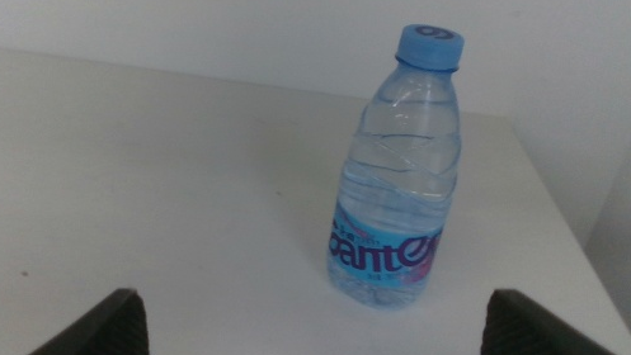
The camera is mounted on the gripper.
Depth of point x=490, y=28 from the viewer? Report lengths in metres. Estimated at 0.597 m.
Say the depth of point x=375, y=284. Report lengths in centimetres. Approximately 33.6 cm.
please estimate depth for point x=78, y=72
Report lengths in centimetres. Approximately 59.5 cm.
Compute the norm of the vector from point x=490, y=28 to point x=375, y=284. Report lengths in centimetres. ~36.6 cm
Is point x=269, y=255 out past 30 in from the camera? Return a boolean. False
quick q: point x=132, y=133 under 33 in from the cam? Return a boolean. True
